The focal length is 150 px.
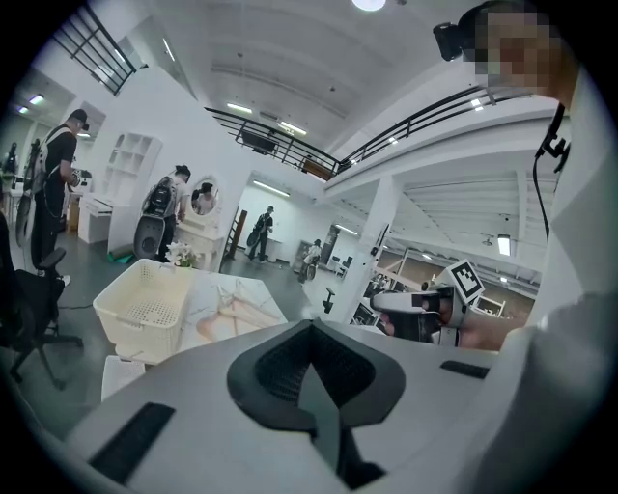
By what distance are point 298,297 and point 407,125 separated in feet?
12.378

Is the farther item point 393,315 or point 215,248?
point 215,248

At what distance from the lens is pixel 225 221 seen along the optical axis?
211.8 cm

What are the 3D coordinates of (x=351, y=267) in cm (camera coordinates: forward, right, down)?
(191.6, 59.0, 26.3)

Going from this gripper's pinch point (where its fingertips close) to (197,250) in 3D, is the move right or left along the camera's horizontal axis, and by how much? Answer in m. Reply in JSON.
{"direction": "left", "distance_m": 1.484}

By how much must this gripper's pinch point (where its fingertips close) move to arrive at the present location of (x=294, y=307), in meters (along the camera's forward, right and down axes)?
(2.431, -0.247, 1.021)

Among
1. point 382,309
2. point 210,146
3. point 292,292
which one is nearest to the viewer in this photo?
point 382,309

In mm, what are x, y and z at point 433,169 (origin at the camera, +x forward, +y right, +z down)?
(1164, 1332, -846)

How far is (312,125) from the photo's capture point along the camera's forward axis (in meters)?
5.092

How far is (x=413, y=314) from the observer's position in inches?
6.85

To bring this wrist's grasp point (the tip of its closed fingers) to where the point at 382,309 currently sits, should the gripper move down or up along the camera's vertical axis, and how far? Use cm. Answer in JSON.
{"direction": "down", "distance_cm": 3.8}

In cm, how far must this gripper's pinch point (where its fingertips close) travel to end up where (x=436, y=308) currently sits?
19.5

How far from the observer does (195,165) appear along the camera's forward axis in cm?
175.7

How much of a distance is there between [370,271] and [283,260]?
361.6cm

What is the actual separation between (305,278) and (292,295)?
4.791ft

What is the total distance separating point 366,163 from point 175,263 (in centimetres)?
270.9

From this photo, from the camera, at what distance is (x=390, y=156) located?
1.645 meters

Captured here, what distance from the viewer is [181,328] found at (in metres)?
0.395

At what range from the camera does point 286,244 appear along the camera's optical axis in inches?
193.43

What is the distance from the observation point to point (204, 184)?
1875mm

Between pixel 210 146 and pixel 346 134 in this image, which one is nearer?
pixel 210 146

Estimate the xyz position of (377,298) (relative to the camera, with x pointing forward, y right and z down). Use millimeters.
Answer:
(208, 107, 78)

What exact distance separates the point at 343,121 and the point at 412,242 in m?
5.538

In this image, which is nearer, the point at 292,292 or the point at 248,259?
the point at 292,292

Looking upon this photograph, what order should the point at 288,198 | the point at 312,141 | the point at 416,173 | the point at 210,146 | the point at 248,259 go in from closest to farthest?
1. the point at 416,173
2. the point at 210,146
3. the point at 248,259
4. the point at 288,198
5. the point at 312,141

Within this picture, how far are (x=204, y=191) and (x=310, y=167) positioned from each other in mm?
2972

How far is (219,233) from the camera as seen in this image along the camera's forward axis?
2108mm
